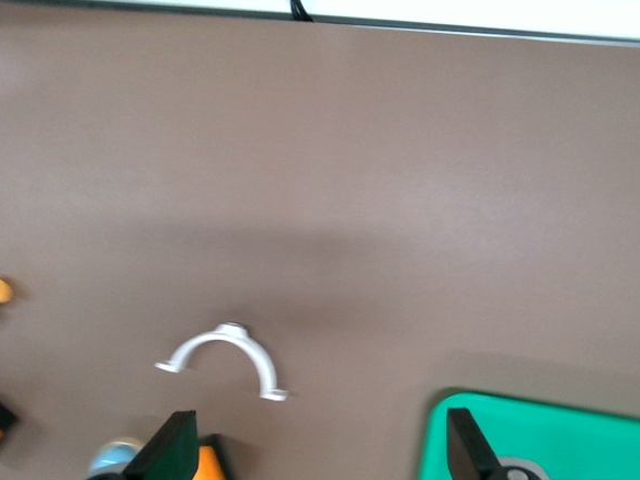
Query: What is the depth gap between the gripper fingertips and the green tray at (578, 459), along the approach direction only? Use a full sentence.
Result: Counting only the direction the gripper points, the green tray at (578, 459) is ahead of the jaw tips by 29 centimetres.
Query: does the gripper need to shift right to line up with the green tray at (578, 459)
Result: yes
